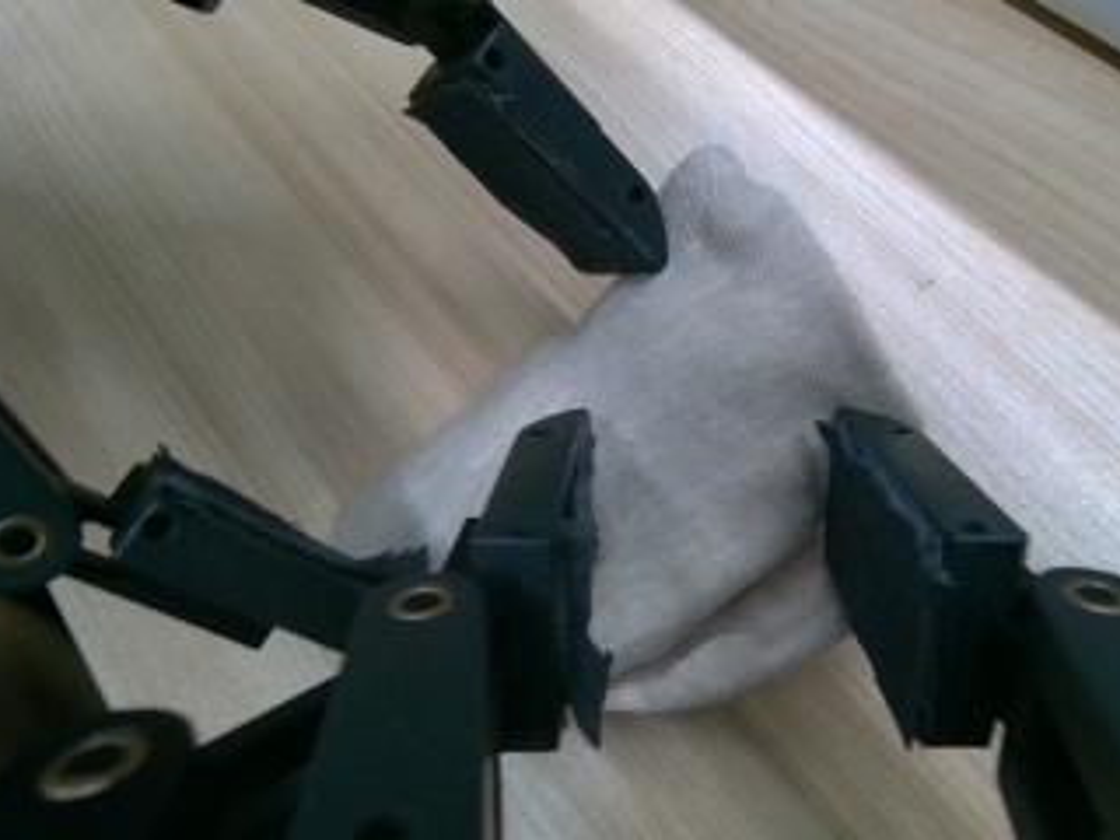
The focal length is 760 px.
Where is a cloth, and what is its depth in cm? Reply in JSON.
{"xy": [715, 355], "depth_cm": 9.0}
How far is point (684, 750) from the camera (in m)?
0.118
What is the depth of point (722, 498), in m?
0.090
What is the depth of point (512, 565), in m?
0.064
